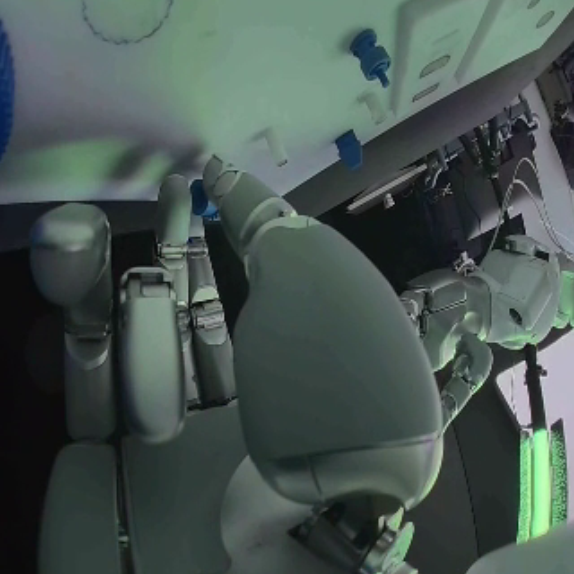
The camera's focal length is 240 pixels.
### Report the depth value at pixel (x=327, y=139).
193 mm

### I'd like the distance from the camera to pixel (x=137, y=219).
154 mm

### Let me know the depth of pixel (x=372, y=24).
82 mm

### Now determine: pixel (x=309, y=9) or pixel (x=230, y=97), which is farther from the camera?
Pixel (x=230, y=97)

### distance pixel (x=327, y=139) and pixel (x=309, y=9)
132 mm

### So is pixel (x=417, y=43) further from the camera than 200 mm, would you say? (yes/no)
No

